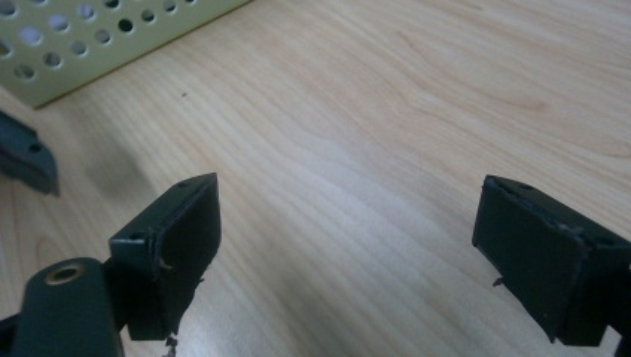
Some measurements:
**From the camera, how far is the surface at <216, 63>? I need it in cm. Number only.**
20.7

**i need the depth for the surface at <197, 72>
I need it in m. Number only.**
0.204

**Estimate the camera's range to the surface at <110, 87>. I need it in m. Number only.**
0.202

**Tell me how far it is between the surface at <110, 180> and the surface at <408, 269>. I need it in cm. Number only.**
14.8

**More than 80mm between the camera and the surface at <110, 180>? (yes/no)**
Yes.

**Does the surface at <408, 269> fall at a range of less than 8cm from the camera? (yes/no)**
No.

